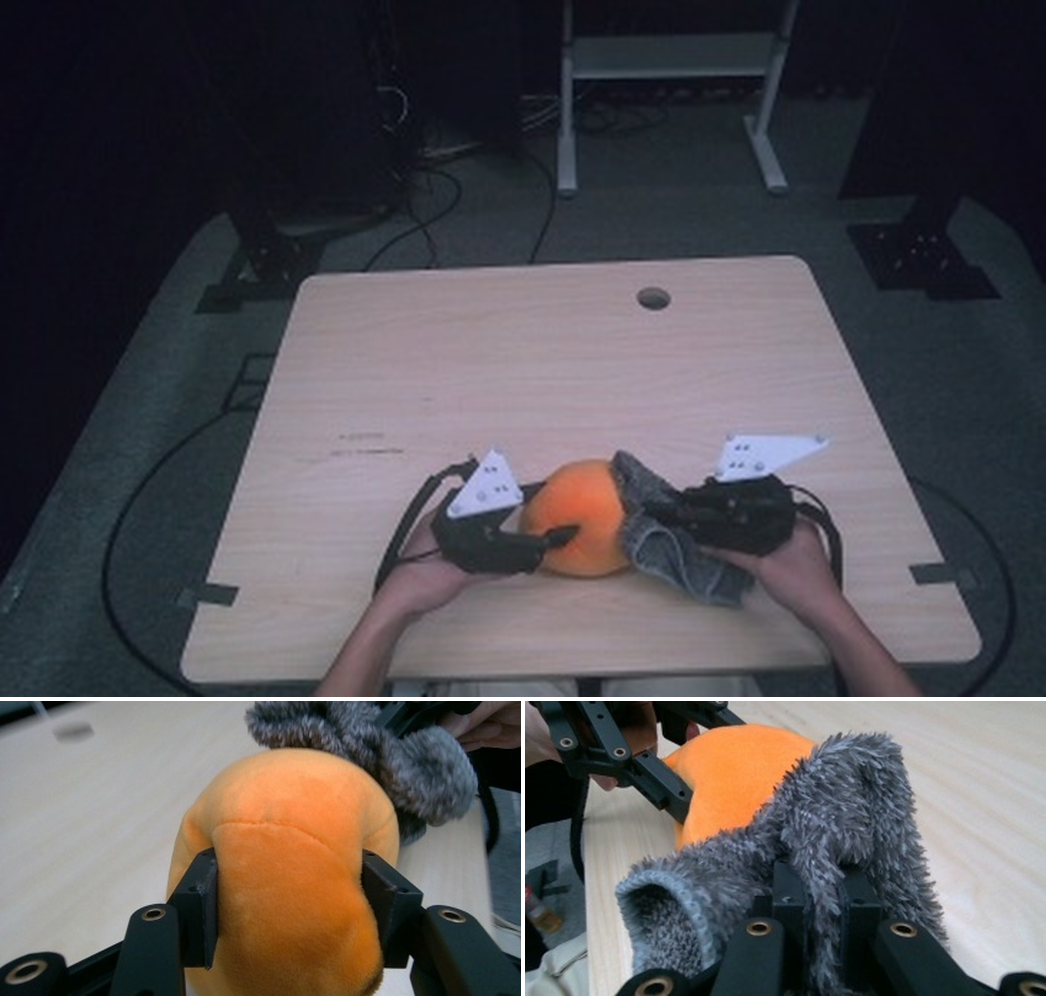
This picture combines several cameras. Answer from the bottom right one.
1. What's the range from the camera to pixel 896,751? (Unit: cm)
Looking through the camera, pixel 896,751 is about 9.5 cm away.
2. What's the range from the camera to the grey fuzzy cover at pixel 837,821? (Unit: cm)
Looking through the camera, the grey fuzzy cover at pixel 837,821 is about 9.0 cm away.
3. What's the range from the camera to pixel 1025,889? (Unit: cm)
Looking through the camera, pixel 1025,889 is about 19.8 cm away.
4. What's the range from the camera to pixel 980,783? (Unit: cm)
Looking through the camera, pixel 980,783 is about 27.6 cm away.
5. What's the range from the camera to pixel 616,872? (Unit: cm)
Looking through the camera, pixel 616,872 is about 25.9 cm away.
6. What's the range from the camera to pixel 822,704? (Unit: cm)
Looking through the camera, pixel 822,704 is about 44.6 cm away.
